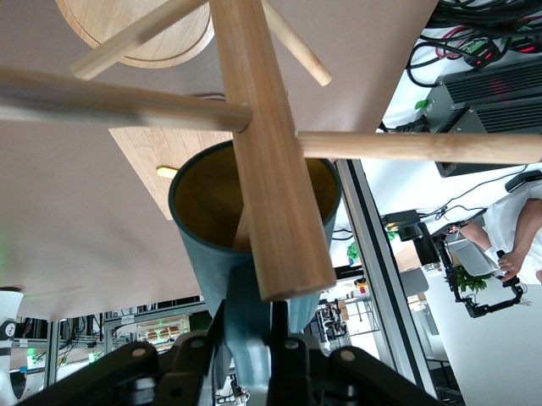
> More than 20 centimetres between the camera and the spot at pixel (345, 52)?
Yes.
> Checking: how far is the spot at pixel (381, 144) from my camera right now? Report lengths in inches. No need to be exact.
I'd estimate 5 inches.
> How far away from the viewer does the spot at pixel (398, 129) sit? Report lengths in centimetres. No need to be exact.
I'd estimate 56 centimetres.
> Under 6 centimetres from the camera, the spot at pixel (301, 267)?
No.
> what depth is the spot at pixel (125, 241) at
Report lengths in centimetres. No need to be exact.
82 centimetres or so.
